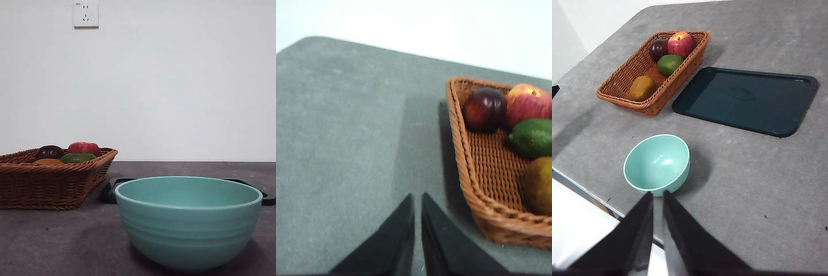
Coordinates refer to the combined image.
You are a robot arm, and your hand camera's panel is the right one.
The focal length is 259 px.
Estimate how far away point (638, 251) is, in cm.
8.2
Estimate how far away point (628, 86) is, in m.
0.707
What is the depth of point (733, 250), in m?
0.360
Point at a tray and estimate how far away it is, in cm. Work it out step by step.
Pixel: (745, 99)
Opposite edges: (678, 96), (808, 108)
Span in pixels = sqrt((808 - 678)^2 + (108 - 96)^2) = 131 px
Actual span ≈ 27.5 cm
Distance = focal length * actual span / span in pixels = 259 * 27.5 / 131 = 54.4 cm
